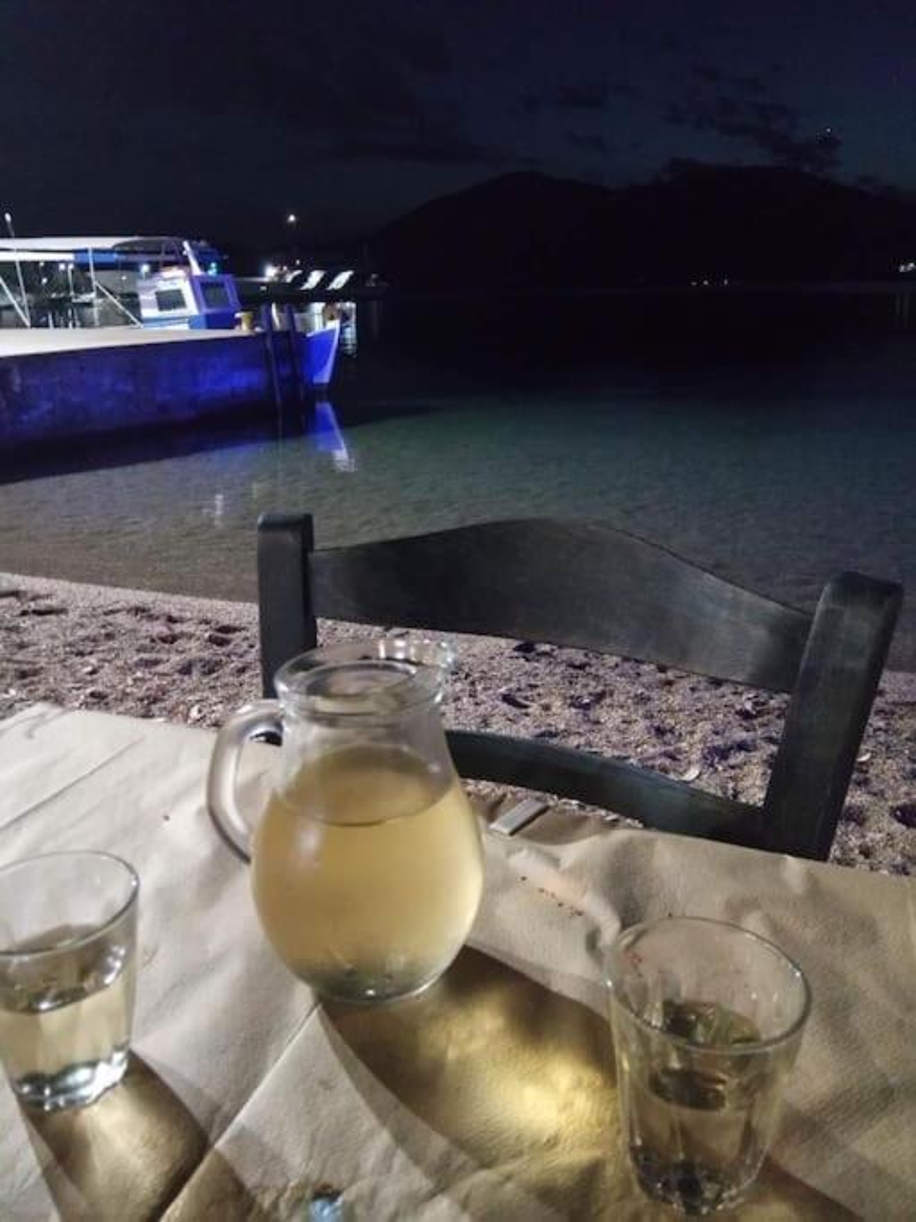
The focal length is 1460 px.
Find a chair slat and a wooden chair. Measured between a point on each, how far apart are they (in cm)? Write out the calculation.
Chair slat: at (564, 598), depth ≈ 98.2 cm
Wooden chair: at (623, 623), depth ≈ 95.9 cm
Gap across the image ≈ 4.1 cm
Depth gap = 98.2 − 95.9 = 2.3 cm
Distance = √(gap across the image² + depth gap²) = √(4.1² + 2.3²) = 4.7 cm
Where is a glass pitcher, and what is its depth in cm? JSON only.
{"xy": [358, 820], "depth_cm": 63.5}
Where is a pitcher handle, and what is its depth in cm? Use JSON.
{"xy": [229, 770], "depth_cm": 68.8}
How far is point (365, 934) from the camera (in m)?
0.63
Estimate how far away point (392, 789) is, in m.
0.65
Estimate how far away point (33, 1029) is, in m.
0.62
